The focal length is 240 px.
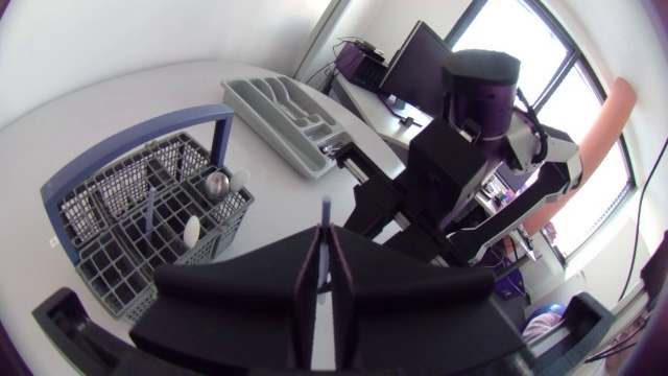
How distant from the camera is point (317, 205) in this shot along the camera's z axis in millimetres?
504

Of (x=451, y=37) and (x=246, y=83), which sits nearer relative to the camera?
(x=246, y=83)

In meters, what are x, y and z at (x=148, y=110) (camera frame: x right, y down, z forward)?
(-0.402, -0.138, 0.421)

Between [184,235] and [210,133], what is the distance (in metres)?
0.350

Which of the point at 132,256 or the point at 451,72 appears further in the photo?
the point at 132,256

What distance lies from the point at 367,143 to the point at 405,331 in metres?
0.850

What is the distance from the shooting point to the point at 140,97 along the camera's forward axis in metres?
0.430

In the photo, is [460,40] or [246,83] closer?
[246,83]

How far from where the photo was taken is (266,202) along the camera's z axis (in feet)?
1.439

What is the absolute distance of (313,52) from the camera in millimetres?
897

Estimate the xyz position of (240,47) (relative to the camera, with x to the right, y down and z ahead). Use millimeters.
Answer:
(-345, -508, 843)

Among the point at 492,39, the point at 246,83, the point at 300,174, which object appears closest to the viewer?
the point at 300,174

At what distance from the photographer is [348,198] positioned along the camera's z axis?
1.869 feet

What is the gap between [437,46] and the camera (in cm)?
107.3

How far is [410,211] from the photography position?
6.07 inches

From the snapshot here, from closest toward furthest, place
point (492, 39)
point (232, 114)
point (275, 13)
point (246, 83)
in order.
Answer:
point (232, 114), point (246, 83), point (275, 13), point (492, 39)

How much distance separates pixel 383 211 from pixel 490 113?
4.05 inches

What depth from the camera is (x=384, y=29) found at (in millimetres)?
1870

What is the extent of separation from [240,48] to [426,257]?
991mm

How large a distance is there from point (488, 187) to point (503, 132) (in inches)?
67.51

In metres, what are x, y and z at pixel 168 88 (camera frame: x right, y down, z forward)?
(-0.415, -0.219, 0.506)

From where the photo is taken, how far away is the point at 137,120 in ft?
1.268

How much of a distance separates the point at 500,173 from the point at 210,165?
230.5 cm
